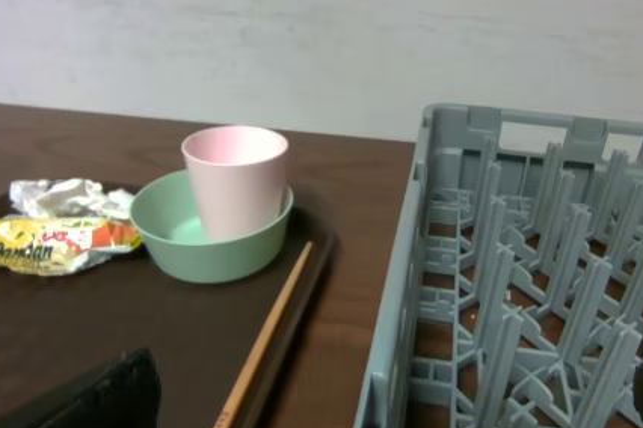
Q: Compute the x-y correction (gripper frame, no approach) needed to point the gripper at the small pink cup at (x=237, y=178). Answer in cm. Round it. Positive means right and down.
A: -11, 5
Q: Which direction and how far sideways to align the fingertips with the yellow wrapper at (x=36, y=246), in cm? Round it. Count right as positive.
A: -26
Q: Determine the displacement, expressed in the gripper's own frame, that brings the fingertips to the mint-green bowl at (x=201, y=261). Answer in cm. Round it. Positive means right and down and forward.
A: -13, 10, 22
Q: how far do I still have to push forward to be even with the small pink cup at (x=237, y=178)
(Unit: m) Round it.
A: 0.24
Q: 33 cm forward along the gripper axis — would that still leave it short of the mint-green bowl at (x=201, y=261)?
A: No.
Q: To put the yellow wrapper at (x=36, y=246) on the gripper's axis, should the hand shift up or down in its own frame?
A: down
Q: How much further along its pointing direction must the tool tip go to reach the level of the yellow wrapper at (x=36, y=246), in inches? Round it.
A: 9
